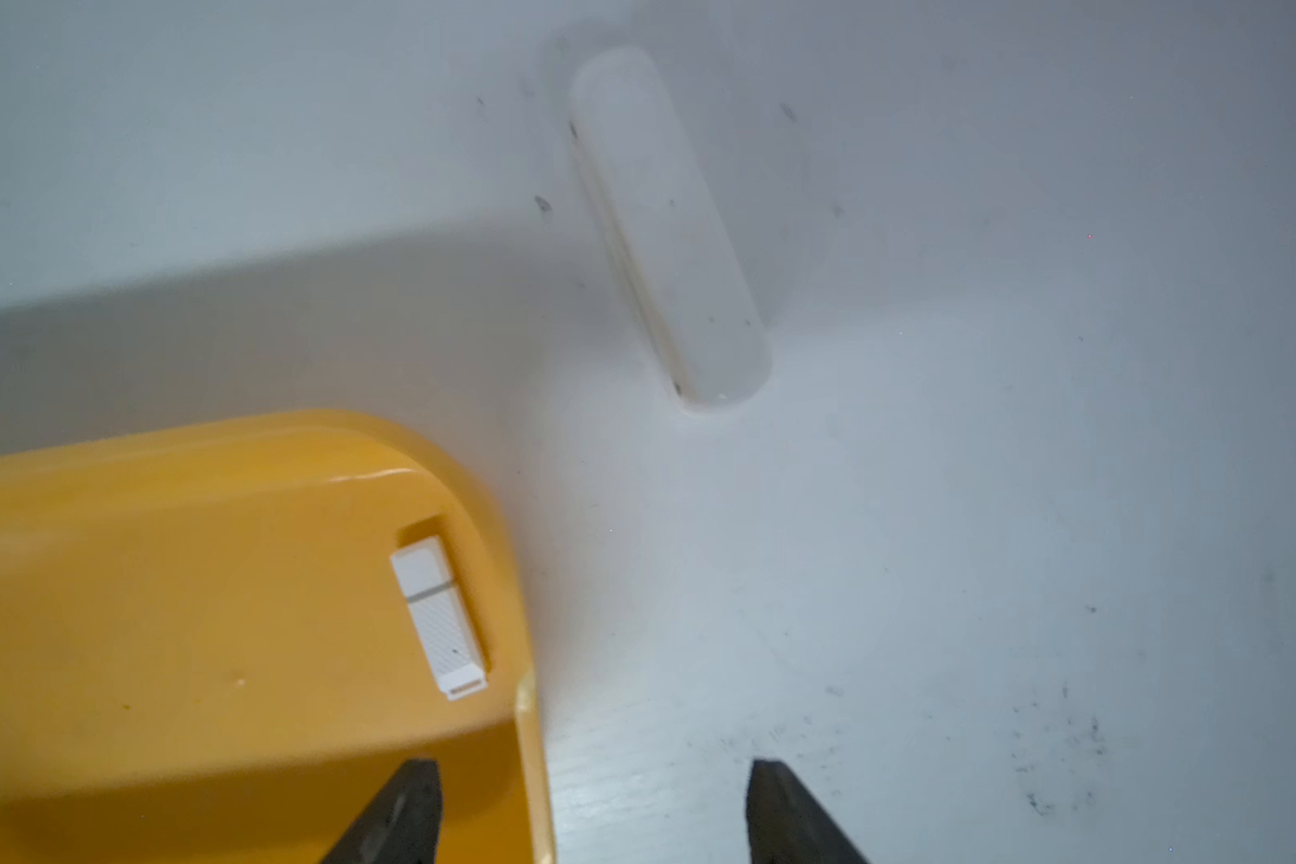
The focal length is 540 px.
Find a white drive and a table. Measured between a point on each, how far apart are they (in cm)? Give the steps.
White drive: pixel (439, 618), depth ≈ 19.8 cm
Table: pixel (980, 545), depth ≈ 20.0 cm
Gap across the image ≈ 20.0 cm
Depth gap = 20.0 − 19.8 = 0.2 cm
Straight-line distance = √(gap across the image² + depth gap²) = √(20.0² + 0.2²) = 20.0 cm
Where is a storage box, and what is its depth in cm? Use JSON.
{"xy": [140, 653], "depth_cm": 20.6}
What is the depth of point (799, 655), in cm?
20.3
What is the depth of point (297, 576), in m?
0.202
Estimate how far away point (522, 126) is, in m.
0.192
